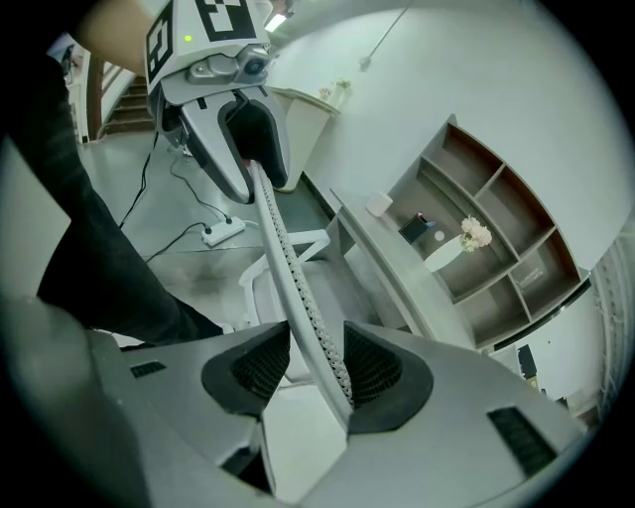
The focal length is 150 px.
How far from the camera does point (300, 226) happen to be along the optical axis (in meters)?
1.062

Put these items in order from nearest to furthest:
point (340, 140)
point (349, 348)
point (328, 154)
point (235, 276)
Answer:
1. point (349, 348)
2. point (235, 276)
3. point (340, 140)
4. point (328, 154)

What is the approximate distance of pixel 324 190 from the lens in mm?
1290

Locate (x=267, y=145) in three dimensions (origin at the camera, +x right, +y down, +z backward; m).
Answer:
(-0.054, -0.112, -0.135)

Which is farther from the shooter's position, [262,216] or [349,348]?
[262,216]

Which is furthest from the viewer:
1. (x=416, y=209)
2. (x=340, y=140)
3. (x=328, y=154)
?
(x=328, y=154)

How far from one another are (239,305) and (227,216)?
0.502 m

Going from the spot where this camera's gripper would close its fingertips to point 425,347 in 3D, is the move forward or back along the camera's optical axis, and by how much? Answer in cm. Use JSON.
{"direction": "back", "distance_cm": 4.9}

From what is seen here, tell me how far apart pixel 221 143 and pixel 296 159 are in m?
1.157

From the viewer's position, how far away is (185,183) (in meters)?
0.758

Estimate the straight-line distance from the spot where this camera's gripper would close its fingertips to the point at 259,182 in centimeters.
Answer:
13.3

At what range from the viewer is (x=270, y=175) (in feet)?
0.512

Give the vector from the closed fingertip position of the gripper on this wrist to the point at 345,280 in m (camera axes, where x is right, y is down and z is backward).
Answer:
(0.178, 0.129, -0.798)

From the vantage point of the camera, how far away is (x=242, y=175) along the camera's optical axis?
0.109m

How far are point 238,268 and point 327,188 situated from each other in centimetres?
96.6

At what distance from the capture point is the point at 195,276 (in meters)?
0.693

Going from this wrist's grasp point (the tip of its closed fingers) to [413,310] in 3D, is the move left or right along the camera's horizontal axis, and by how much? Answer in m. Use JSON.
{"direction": "right", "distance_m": 0.298}

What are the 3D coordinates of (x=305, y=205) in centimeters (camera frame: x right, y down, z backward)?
(-11.1, -38.6, -124.8)

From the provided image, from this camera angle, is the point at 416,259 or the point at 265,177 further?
the point at 416,259

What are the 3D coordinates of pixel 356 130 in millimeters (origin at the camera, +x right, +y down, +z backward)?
(292, -912, -934)

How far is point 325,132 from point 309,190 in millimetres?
575

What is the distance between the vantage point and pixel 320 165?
4.185 ft

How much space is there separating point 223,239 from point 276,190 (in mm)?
711

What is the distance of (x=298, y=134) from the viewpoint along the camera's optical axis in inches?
35.72

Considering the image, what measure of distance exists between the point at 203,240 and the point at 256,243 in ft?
0.867

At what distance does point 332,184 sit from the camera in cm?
120.9

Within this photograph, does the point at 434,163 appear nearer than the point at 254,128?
No
